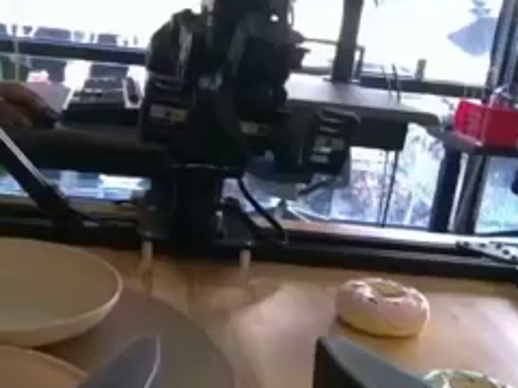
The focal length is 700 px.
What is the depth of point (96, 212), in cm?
81.0
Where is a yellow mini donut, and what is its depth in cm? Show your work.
Pixel: (383, 307)
Edges: (337, 308), (428, 308)
Apparent size = 428 − 337 = 91 px
Actual size ≈ 7.9 cm
Depth = focal length × actual size ÷ apparent size = 700 × 7.9 ÷ 91 = 60.8 cm
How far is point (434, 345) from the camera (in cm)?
61.4
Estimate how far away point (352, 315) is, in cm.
63.1
